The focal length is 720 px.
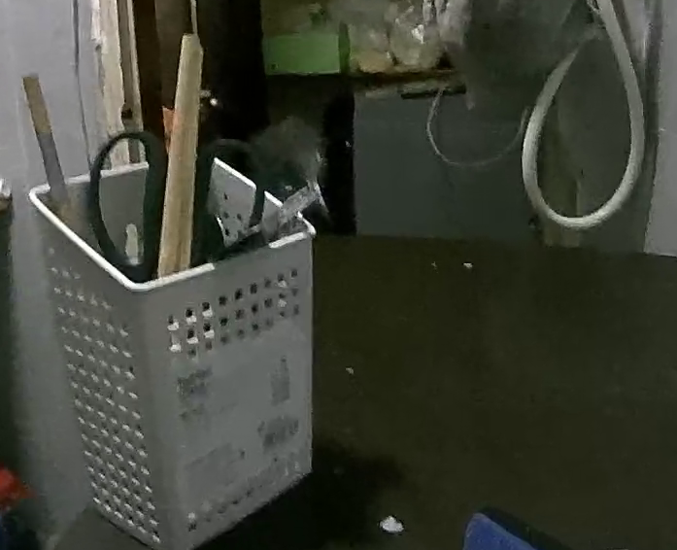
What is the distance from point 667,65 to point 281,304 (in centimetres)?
78.2

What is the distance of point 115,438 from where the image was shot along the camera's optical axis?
329 mm

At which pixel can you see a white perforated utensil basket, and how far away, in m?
[197,385], 0.316 m

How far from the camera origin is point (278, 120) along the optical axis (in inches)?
93.27

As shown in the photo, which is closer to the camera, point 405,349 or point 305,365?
point 305,365

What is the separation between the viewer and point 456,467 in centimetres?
41.4

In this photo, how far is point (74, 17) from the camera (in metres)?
1.12

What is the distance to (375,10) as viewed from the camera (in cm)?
229.6

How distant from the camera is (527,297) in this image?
69.8cm

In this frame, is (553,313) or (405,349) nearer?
(405,349)

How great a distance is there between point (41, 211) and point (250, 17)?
2034mm

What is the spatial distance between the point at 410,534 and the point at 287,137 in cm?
194.1

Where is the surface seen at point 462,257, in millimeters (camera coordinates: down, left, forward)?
(-22, -145, 833)

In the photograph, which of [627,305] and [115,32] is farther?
[115,32]

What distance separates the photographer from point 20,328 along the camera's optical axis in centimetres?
129.5

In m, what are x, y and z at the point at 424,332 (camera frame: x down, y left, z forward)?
(0.048, -0.074, 0.613)

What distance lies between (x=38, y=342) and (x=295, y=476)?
1.07m

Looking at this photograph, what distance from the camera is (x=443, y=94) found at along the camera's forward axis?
1.46m

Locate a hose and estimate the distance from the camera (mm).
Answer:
[635,121], 936 mm

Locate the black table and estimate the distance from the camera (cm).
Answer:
[566,404], 48.9 cm
